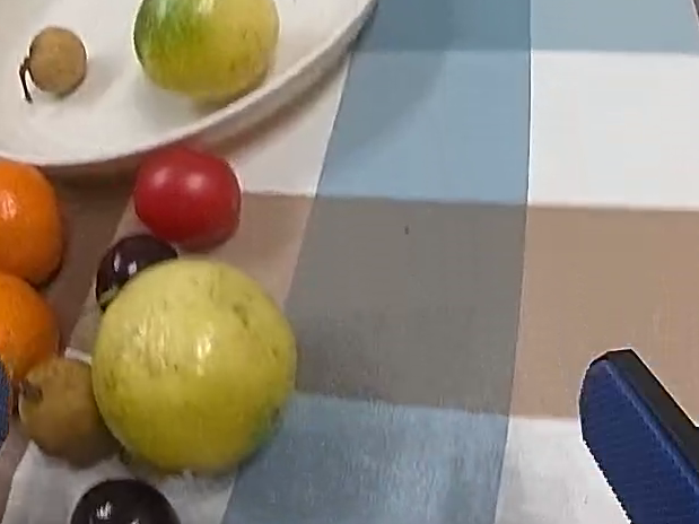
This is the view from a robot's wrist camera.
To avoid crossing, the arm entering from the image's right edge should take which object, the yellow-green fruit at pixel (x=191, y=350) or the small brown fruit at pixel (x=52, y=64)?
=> the yellow-green fruit
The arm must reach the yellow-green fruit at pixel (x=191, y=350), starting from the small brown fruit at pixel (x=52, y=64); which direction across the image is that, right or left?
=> right
